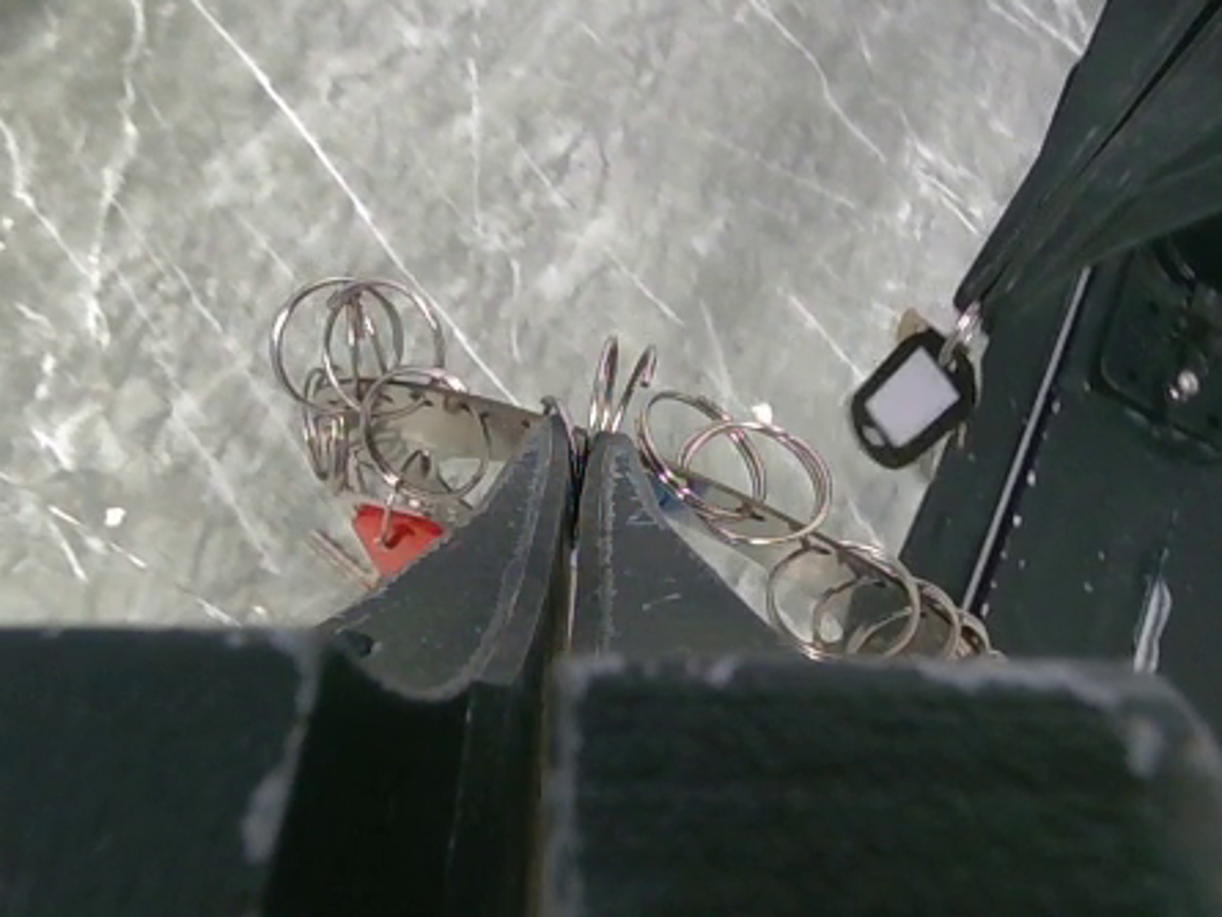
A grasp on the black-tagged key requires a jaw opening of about 22 millimetres.
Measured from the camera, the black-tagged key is 241 millimetres away.
